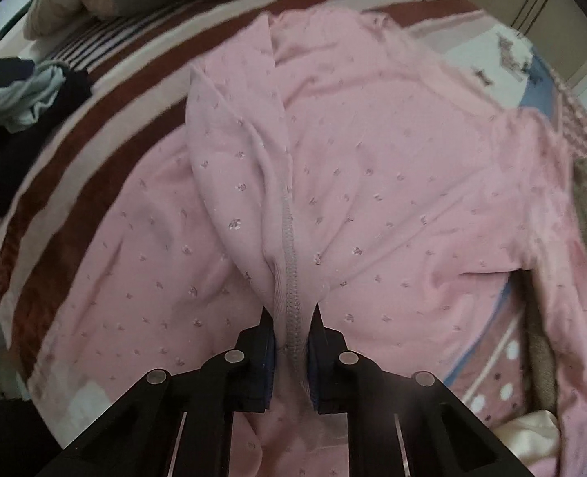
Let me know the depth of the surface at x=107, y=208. 18.1cm
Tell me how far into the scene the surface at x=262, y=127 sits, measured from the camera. 16.8cm
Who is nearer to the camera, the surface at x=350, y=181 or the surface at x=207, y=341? The surface at x=207, y=341
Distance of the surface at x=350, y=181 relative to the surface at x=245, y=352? 14.4cm
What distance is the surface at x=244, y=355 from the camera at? 7.9cm
